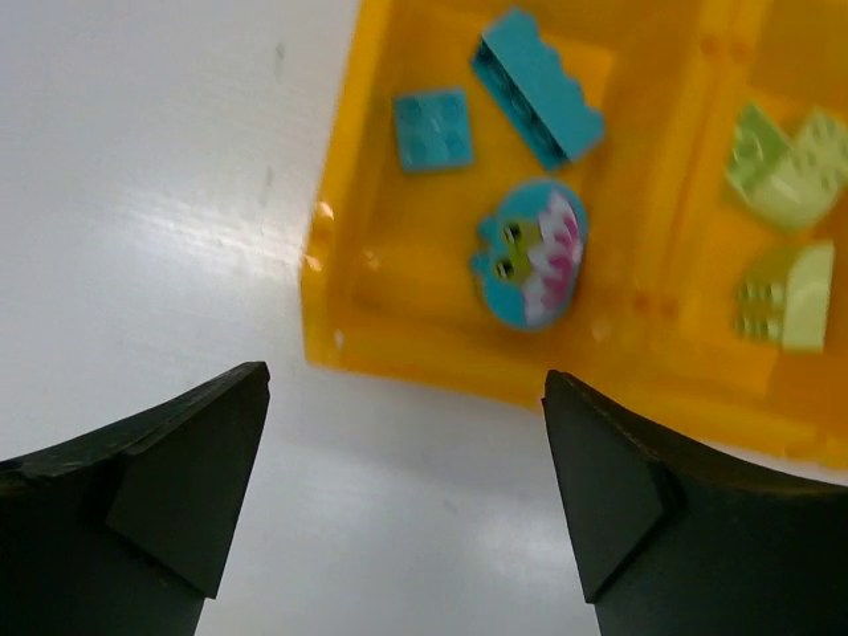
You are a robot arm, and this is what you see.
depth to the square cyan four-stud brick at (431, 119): 226 mm
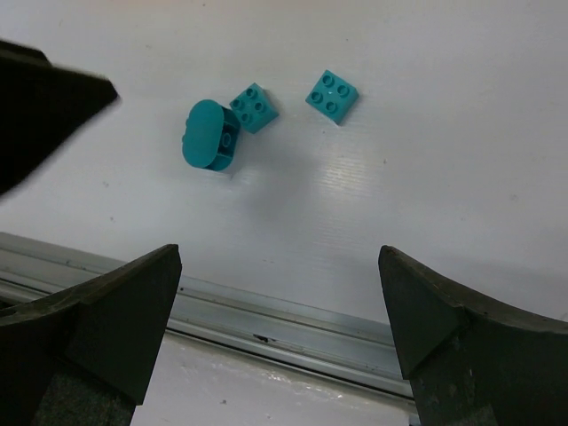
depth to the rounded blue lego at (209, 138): 314 mm
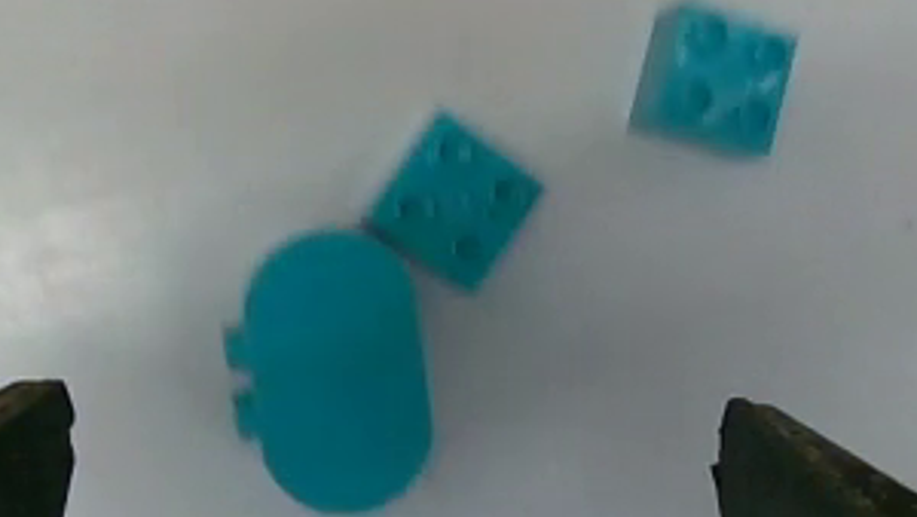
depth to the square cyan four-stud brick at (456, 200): 281 mm
